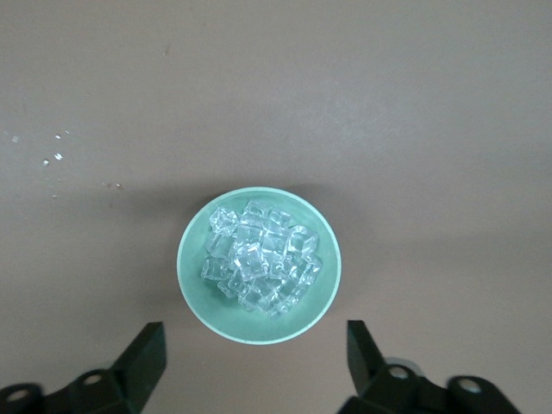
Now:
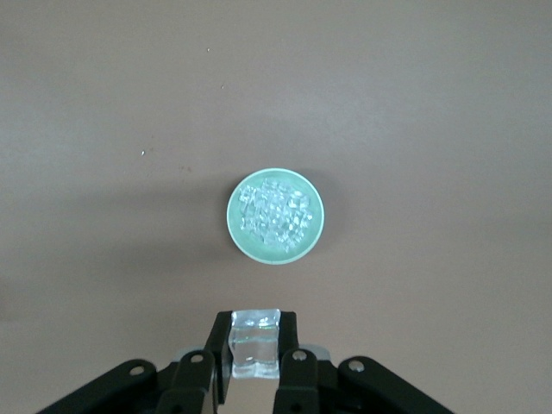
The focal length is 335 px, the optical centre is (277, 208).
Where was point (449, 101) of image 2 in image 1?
[535, 66]
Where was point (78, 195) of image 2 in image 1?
out of view
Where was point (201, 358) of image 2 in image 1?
on the gripper
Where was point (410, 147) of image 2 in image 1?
[470, 143]
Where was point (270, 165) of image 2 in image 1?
[247, 176]
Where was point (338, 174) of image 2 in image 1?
[356, 188]
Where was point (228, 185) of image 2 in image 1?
[183, 209]
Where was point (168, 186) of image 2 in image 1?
[89, 213]
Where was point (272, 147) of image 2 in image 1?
[250, 147]
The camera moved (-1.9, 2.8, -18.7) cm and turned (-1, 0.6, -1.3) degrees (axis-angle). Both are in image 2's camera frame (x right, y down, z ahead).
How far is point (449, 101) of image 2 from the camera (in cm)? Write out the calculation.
In image 1: (535, 66)
Lens distortion: small
Corrected for the turn = (535, 66) rotated by (1, -0.6, 1.3) degrees = (535, 66)
Parallax in x = 535 − 449 = 86 px
Pixels from centre = 535 − 277 = 258 px
Depth = (focal length × move right − pixels from centre × move ahead) ÷ parallax = (335 × (-1.9) − 258 × (-18.7)) ÷ 86 = (-636.5 − (-4824.6)) ÷ 86 = 4188.1 ÷ 86 = 48.7 cm
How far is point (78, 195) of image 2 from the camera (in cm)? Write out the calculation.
In image 1: out of view, so can't triangulate
Depth by eye ≈ 50.6 cm
